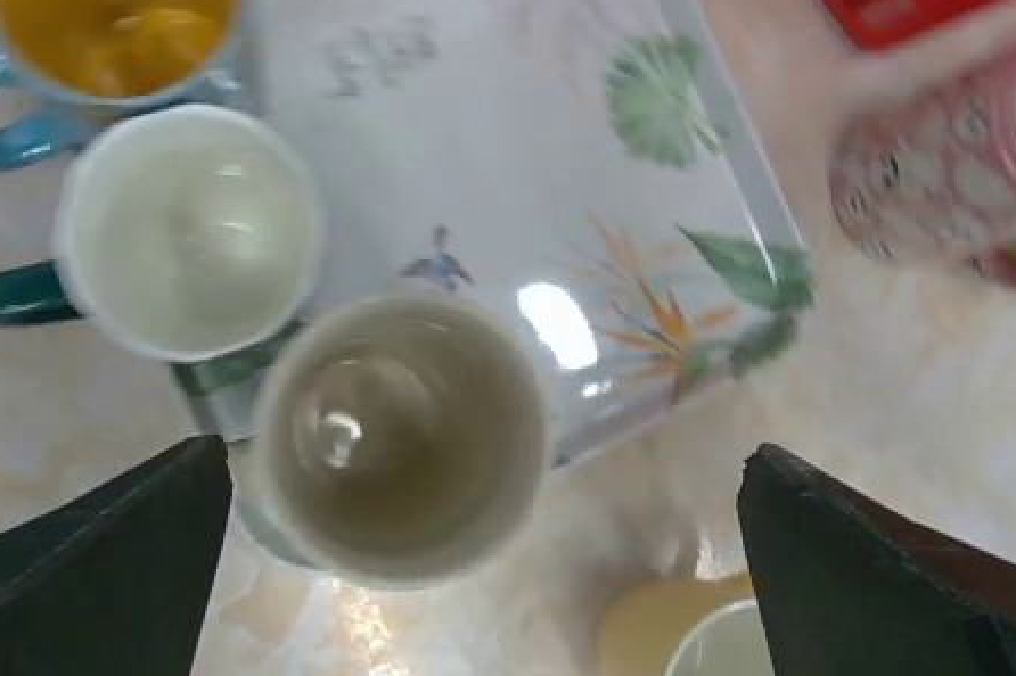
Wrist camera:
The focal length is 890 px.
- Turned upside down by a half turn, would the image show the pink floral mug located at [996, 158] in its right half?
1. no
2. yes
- 1
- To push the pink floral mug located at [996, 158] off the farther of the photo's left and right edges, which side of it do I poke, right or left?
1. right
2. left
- 1
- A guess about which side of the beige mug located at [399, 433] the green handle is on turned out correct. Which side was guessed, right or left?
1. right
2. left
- 2
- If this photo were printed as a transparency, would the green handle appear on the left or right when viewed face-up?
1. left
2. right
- 1
